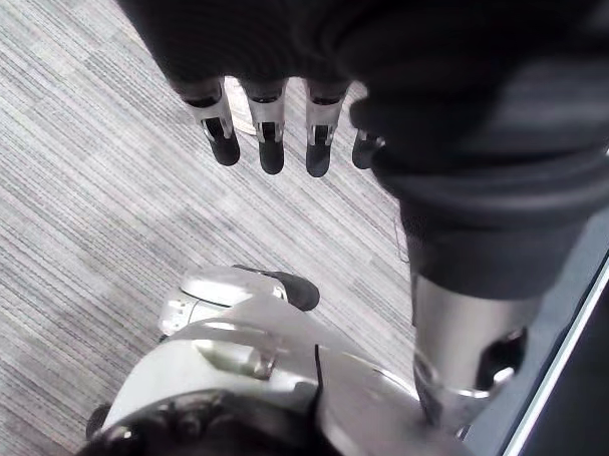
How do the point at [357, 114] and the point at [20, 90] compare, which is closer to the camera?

The point at [357, 114]

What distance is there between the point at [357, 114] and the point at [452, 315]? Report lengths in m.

0.05 meters

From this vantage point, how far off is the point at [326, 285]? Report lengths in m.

0.61 meters

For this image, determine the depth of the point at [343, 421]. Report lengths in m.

0.09 meters

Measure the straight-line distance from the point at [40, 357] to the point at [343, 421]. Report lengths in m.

0.63 meters

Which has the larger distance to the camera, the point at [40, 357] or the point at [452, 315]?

The point at [40, 357]

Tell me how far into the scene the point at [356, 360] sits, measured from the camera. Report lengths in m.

0.14 meters

